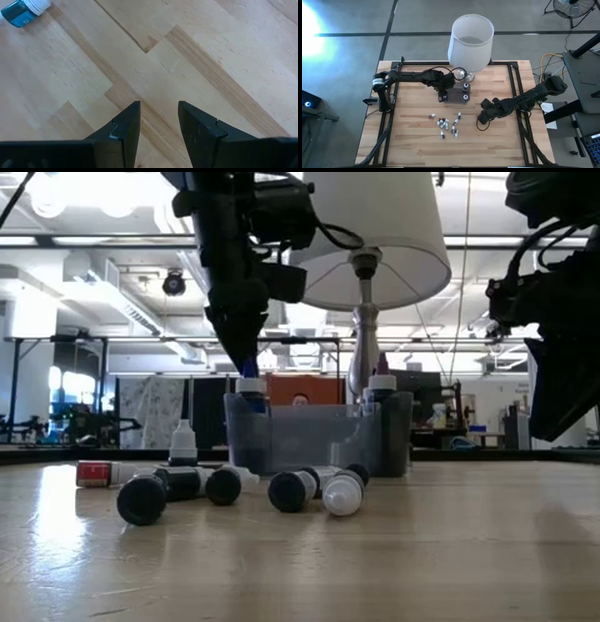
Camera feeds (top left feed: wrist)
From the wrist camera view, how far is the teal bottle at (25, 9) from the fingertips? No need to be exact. 0.16 metres
